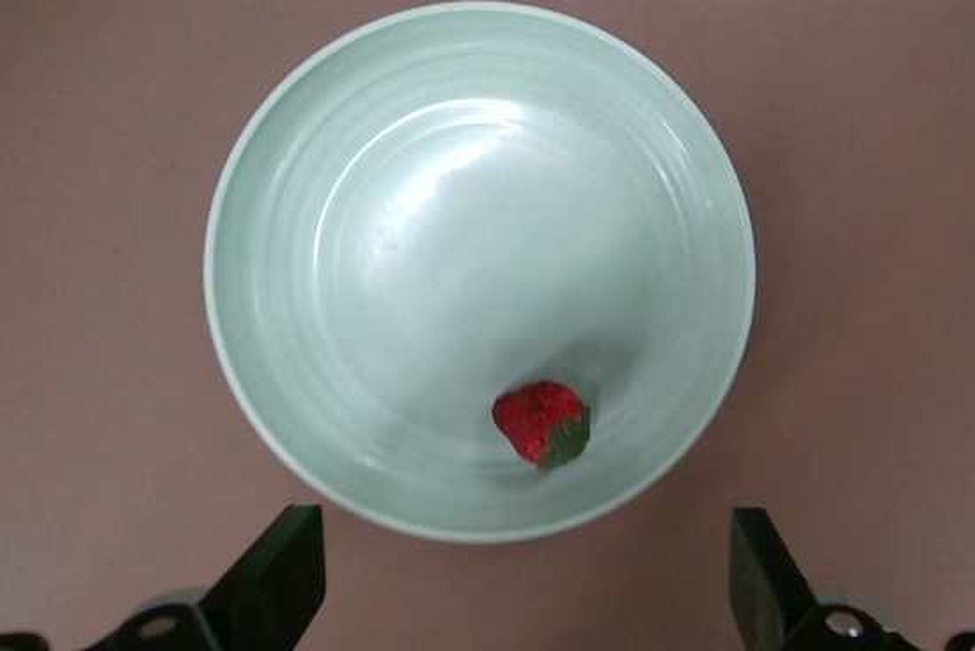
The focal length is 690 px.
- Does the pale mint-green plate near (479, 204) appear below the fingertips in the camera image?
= no
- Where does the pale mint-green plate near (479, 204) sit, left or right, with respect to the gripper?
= left
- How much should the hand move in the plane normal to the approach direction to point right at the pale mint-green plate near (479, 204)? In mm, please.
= left by 26; up by 75
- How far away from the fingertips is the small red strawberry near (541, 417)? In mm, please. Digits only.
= 90
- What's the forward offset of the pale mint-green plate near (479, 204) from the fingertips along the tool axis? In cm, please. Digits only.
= 11
